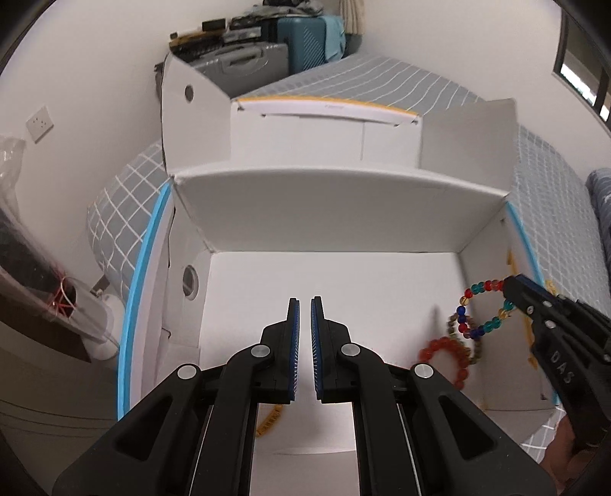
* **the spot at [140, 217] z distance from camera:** 29 centimetres.
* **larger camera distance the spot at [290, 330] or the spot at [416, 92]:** The spot at [416, 92].
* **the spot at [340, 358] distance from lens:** 7 centimetres.
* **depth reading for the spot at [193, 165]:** 20 centimetres.
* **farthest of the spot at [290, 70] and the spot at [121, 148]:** The spot at [290, 70].
